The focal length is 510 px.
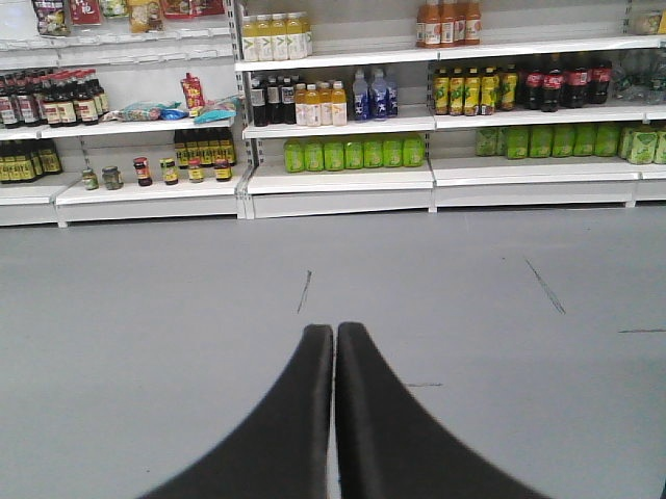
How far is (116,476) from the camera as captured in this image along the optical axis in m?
1.216

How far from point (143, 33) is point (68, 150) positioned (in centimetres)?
80.4

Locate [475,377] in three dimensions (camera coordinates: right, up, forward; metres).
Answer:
(0.402, -0.396, 1.433)

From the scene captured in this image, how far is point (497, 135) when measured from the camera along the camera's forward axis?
2.595 metres

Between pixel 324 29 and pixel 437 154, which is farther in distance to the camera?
pixel 437 154

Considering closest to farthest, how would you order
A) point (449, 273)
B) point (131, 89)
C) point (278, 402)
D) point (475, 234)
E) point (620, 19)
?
point (278, 402) < point (449, 273) < point (475, 234) < point (620, 19) < point (131, 89)

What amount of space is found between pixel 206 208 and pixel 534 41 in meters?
1.766

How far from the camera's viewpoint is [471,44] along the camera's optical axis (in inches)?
92.36

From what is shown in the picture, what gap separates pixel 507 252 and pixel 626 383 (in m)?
0.763

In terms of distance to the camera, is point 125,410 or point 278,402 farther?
point 125,410

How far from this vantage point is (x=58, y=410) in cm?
142.9

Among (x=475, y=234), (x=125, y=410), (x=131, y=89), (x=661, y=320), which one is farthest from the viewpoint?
(x=131, y=89)

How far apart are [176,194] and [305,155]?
2.149 feet

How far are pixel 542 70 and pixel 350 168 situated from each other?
99.2cm

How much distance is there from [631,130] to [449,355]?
61.26 inches

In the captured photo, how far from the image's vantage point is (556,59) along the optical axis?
2.358 meters

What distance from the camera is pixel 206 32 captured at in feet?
8.355

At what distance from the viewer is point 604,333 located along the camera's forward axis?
157.3cm

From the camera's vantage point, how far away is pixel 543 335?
158.1 centimetres

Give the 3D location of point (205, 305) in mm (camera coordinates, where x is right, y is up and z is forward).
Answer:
(-447, -252, 1857)

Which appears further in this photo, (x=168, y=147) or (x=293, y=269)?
(x=168, y=147)

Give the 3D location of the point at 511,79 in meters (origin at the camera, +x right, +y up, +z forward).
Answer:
(0.824, 0.710, 2.344)

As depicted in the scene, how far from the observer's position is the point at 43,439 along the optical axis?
4.376 ft
